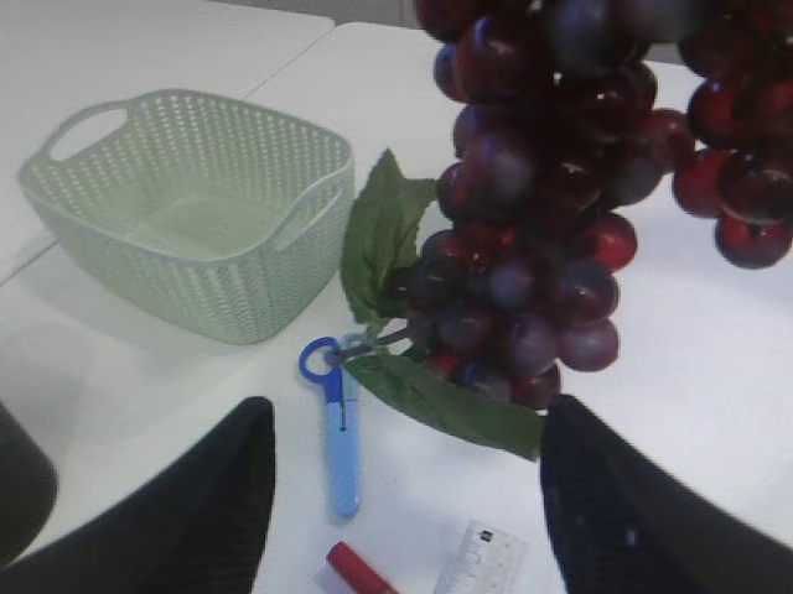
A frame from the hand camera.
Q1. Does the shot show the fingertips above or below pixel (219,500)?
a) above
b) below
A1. a

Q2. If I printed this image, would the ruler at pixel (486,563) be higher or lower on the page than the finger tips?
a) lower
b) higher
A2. a

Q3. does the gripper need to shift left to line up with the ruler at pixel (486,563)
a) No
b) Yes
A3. a

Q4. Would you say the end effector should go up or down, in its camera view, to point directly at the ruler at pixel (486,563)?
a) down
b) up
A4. a

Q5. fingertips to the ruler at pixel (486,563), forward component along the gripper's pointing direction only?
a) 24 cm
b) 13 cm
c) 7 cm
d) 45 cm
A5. b

